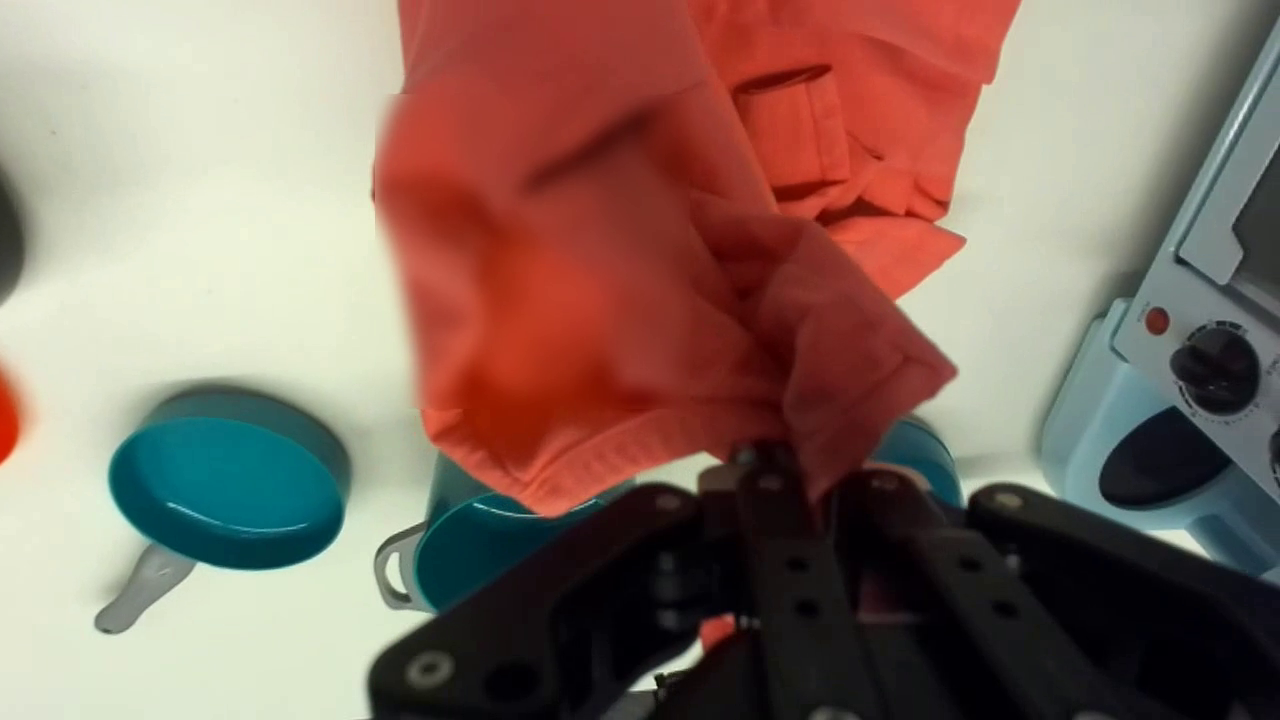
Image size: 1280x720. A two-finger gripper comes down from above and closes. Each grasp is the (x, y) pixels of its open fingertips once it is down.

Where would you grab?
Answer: [[235, 473], [371, 453]]

